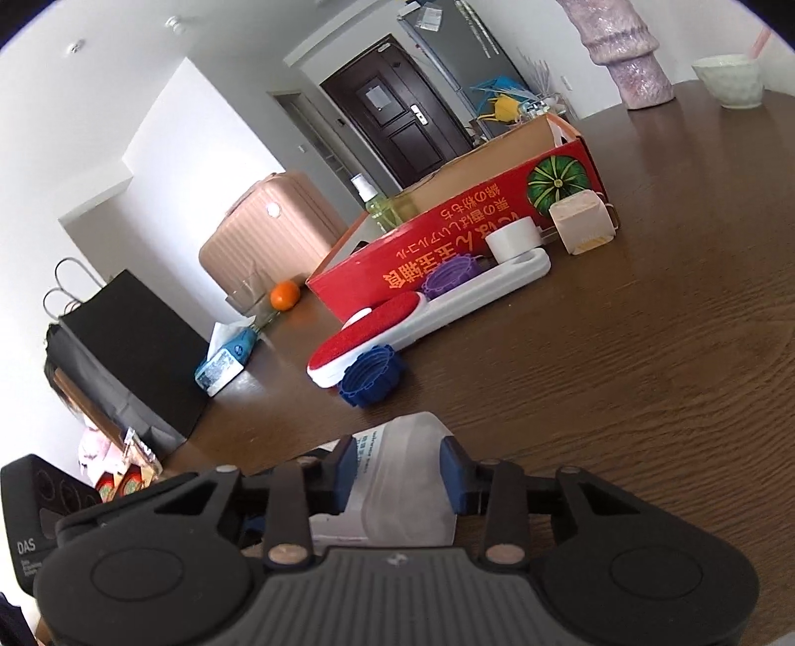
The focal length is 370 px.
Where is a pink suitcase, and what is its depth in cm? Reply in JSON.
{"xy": [271, 229], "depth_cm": 69.7}
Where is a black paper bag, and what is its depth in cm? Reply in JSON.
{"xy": [126, 343], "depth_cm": 54.1}
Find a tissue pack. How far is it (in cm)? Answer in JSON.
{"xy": [226, 361], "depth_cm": 61.6}
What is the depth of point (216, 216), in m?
2.917
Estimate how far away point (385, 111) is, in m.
4.003
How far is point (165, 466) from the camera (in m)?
0.549
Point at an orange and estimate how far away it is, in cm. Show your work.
Pixel: (285, 294)
Edges: (273, 308), (296, 282)
Apparent span = √((296 - 273)² + (308 - 282)²) = 35 px
Real span ≈ 7.1 cm
Depth = focal length · real span / apparent span = 370 · 7.1 / 35 = 75.1 cm
